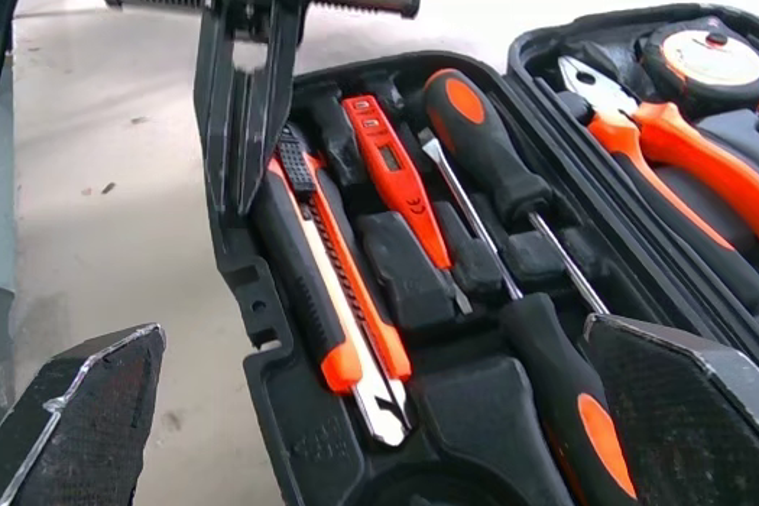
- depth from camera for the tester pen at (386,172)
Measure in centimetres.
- approximately 23.4cm
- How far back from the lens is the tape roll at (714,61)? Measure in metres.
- approximately 0.255m
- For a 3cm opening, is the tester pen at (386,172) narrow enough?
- yes
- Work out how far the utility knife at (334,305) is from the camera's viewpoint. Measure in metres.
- approximately 0.193m
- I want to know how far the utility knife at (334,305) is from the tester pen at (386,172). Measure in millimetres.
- approximately 70mm
